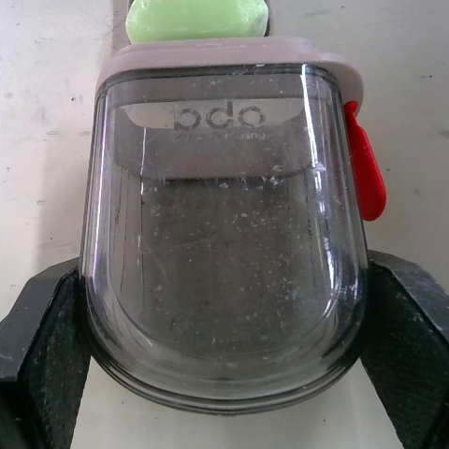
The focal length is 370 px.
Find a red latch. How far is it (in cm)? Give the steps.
Pixel: (367, 175)
Edge pixels: (356, 102), (376, 219)
Apparent span = sqrt((376 - 356)^2 + (219 - 102)^2) = 119 px
Actual span ≈ 3.3 cm
Depth = focal length * actual span / apparent span = 370 * 3.3 / 119 = 10.3 cm
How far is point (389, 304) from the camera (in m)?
0.07
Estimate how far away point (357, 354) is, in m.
0.08
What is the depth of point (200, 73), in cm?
9.3
